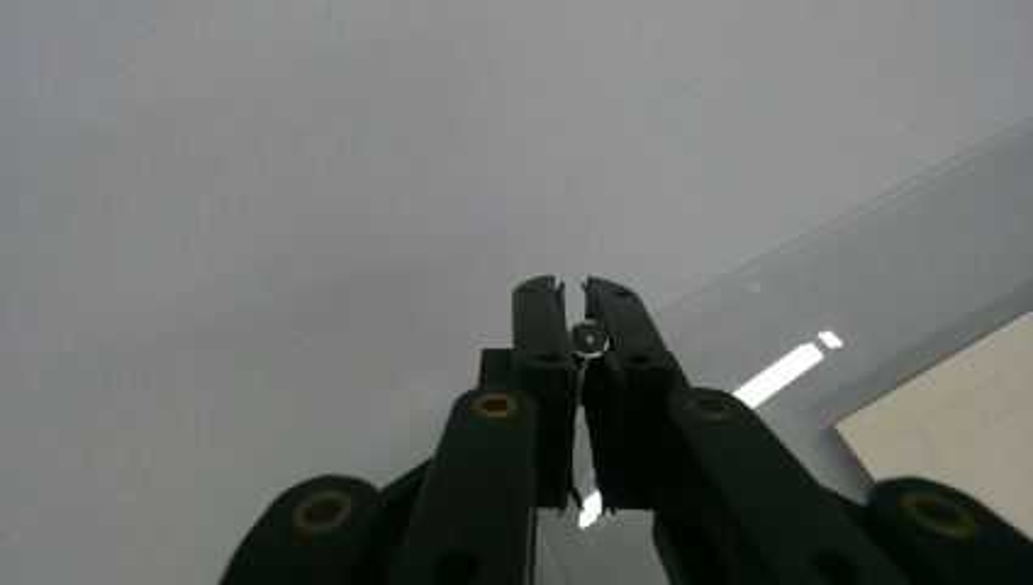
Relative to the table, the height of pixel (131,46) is 0 mm.
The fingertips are 33 mm off the table.
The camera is 140 mm above the table.
